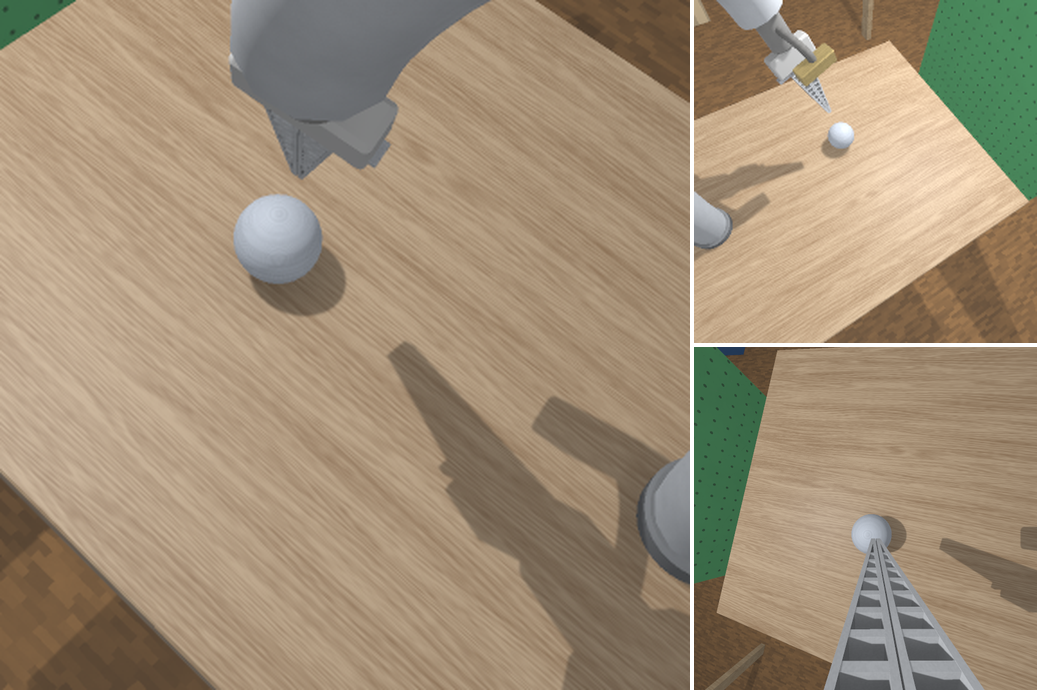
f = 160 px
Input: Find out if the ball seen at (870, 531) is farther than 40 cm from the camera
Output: No.
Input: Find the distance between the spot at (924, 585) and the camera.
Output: Roughly 26.7 cm.
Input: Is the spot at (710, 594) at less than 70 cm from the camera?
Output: No.
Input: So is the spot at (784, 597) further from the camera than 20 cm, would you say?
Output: Yes.
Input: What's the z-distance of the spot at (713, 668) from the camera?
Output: Roughly 128.7 cm.
